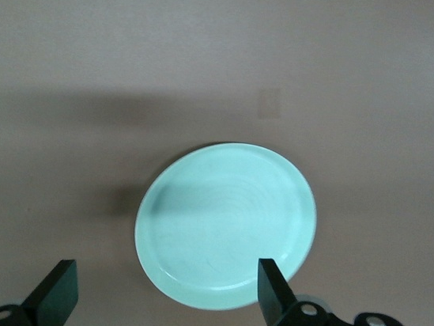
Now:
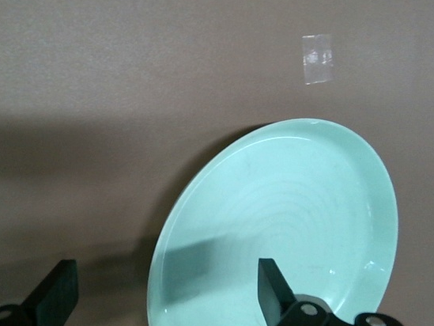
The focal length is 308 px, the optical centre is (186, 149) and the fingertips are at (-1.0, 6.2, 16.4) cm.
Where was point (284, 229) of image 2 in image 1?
[231, 208]
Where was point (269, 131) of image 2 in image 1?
[228, 147]
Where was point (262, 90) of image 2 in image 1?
[226, 120]
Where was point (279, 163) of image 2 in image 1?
[233, 167]
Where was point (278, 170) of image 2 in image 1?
[232, 171]
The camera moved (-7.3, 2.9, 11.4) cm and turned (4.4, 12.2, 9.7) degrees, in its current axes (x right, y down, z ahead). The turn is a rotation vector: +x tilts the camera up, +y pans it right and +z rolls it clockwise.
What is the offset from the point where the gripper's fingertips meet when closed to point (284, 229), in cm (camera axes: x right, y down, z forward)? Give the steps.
Match in image 1: (231, 208)
Lens distortion: small
With the camera's turn undone = (231, 208) rotated by (-4.4, -12.2, -9.7) degrees = (177, 229)
Disparity in x = 177 - 284 = -107 px
Pixels from centre = 177 - 186 = -9 px
Depth = (focal length * move right - pixels from centre * move ahead) / disparity = (308 * (-7.3) - (-9) * 11.4) / (-107) = (-2248.4 - (-102.6)) / (-107) = -2145.8 / (-107) = 20.1 cm
Right of the camera = (x - centre x) * depth / focal length = (284 - 186) * 20.1 / 308 = 6.4 cm
Down from the camera = (y - centre y) * depth / focal length = (229 - 149) * 20.1 / 308 = 5.2 cm
From the fingertips = (right, down, depth) - fingertips = (6.4, 5.2, 20.1) - (-1.0, 6.2, 16.4) = (7.4, -1.0, 3.7) cm
Is that point where the fingertips would close? no
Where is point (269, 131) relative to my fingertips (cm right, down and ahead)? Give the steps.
Match in image 1: (228, 147)
Lens distortion: small
With the camera's turn undone = (228, 147) rotated by (-4.4, -12.2, -9.7) degrees = (163, 169)
Disparity in x = 163 - 269 = -106 px
Pixels from centre = 163 - 186 = -23 px
Depth = (focal length * move right - pixels from centre * move ahead) / disparity = (308 * (-7.3) - (-23) * 11.4) / (-106) = (-2248.4 - (-262.2)) / (-106) = -1986.2 / (-106) = 18.7 cm
Right of the camera = (x - centre x) * depth / focal length = (269 - 186) * 18.7 / 308 = 5.0 cm
Down from the camera = (y - centre y) * depth / focal length = (131 - 149) * 18.7 / 308 = -1.1 cm
From the fingertips = (right, down, depth) - fingertips = (5.0, -1.1, 18.7) - (-1.0, 6.2, 16.4) = (6.0, -7.3, 2.3) cm
Is that point where the fingertips would close? no
